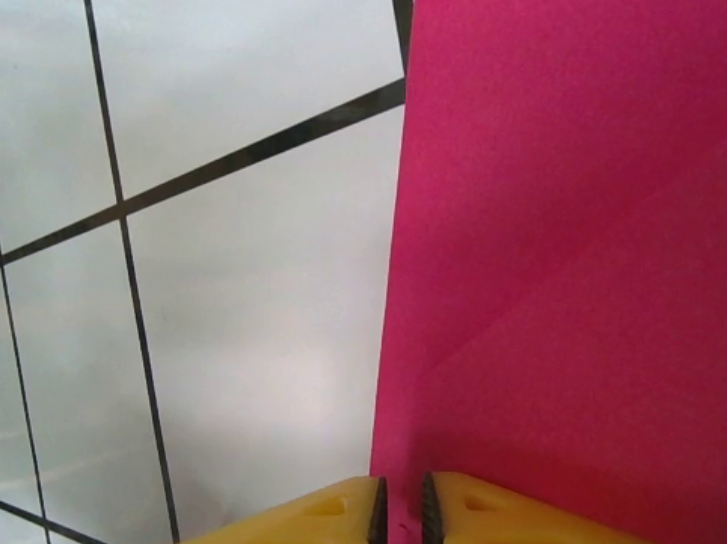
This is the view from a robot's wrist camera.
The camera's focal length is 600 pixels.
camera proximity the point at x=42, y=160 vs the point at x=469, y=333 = point at x=469, y=333
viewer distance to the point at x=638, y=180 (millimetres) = 66
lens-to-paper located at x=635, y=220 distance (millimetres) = 67
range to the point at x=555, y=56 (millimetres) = 72
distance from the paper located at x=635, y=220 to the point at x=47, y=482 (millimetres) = 228
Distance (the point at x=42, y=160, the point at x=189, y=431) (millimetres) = 103
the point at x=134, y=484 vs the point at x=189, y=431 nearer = point at x=189, y=431
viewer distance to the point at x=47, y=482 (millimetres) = 220
